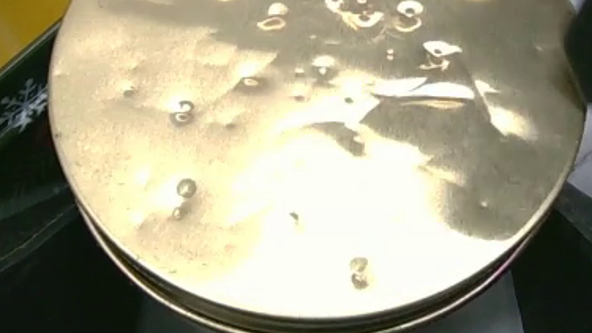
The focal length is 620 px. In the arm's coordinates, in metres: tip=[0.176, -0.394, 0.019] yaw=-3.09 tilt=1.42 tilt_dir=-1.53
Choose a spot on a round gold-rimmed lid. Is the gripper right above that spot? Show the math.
Round gold-rimmed lid: at (318, 111)
Going straight down, the gripper lands at: (339, 169)
Error right in the image ≈ -0.004 m
Error up in the image ≈ -0.018 m (measured in the arm's xy plane; from this camera angle, the point appears above the landing spot)
Image right, in the arm's axes = (cos(yaw), sin(yaw)) = (cos(-3.09), sin(-3.09)) = (-0.999, -0.052)
Image up, in the arm's axes = (-sin(yaw), cos(yaw)) = (0.052, -0.999)
Move = error right × image right + error up × image up = -0.004 × (-0.999, -0.052) + (-0.018) × (0.052, -0.999) = (0.003, 0.018) m
Target = tip + move = (0.176, -0.394) + (0.003, 0.018) = (0.179, -0.376) m
Length of the move = √(0.003² + 0.018²) = 0.018 m
Lined up (within 0.02 m)? 0.018 < 0.02, so yes
